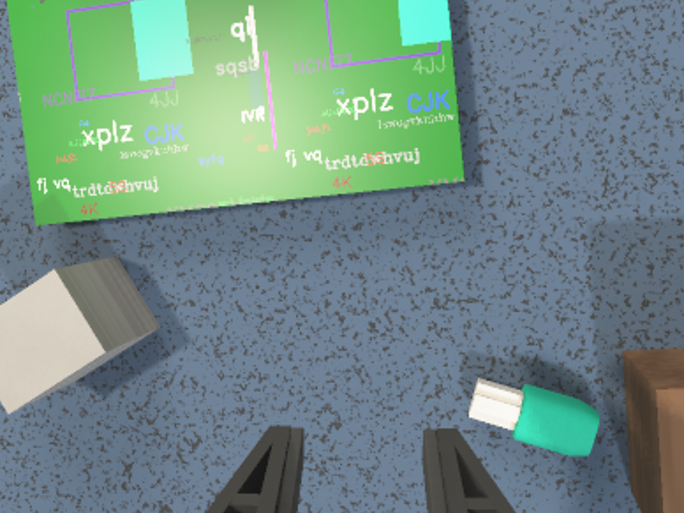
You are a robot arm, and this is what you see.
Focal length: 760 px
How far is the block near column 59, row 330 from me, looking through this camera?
23.4 cm, roughly.
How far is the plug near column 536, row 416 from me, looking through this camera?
23.8 cm, roughly.
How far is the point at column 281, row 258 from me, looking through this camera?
26.2 cm, roughly.
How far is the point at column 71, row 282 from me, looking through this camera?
23.7 cm, roughly.
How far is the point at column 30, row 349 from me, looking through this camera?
23.7 cm, roughly.
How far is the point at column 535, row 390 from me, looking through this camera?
24.2 cm, roughly.
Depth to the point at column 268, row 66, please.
About 24.0 cm.
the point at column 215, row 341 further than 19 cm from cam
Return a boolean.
True
